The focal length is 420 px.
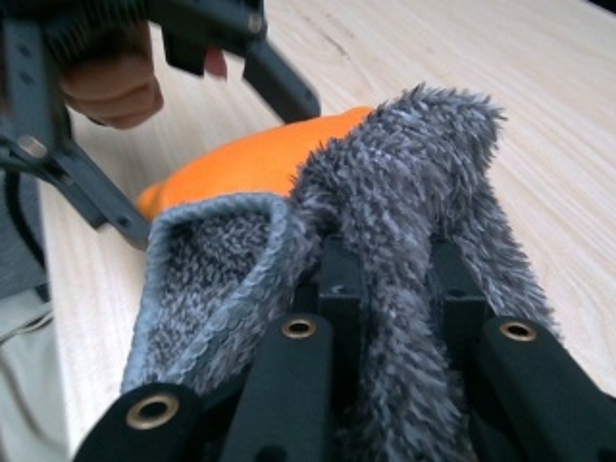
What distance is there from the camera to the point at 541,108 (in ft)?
1.090

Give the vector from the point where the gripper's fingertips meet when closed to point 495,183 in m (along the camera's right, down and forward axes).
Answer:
(0.110, -0.039, 0.164)

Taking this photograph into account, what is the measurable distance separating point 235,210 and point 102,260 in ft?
0.538

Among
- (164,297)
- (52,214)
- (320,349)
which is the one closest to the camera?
(320,349)

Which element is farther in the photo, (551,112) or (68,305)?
(551,112)

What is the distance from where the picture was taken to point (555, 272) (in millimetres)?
227

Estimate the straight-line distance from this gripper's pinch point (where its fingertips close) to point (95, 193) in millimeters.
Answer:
93

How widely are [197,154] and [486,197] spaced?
0.779 ft

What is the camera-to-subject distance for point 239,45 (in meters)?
0.173

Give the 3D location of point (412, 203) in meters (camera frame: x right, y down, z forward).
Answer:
(0.022, -0.006, 0.085)

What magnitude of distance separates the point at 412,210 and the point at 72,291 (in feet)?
0.672

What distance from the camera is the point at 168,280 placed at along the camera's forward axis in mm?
115

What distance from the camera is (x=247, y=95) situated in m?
0.345

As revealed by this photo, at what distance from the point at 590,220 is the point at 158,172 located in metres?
0.282

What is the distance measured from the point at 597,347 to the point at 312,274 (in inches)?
7.32

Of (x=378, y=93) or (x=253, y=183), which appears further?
(x=378, y=93)

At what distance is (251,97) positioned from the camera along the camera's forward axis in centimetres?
34.4

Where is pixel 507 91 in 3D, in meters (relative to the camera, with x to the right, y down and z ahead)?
(0.173, -0.122, 0.350)

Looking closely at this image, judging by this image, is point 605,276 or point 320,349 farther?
point 605,276

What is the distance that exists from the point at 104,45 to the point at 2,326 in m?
0.244

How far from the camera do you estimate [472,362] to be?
0.070 meters

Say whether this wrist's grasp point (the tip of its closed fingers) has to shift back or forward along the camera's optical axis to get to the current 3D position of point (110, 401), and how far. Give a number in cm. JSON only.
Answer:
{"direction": "forward", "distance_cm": 7.8}

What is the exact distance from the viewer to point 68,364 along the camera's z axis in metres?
0.200

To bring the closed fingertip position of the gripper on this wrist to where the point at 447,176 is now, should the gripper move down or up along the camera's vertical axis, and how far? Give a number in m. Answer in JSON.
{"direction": "up", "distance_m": 0.018}

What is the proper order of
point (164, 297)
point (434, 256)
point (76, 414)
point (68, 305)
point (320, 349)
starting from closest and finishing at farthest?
1. point (320, 349)
2. point (434, 256)
3. point (164, 297)
4. point (76, 414)
5. point (68, 305)

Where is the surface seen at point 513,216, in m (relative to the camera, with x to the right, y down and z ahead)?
(0.130, -0.009, 0.255)

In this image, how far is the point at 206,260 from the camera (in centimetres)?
10.9
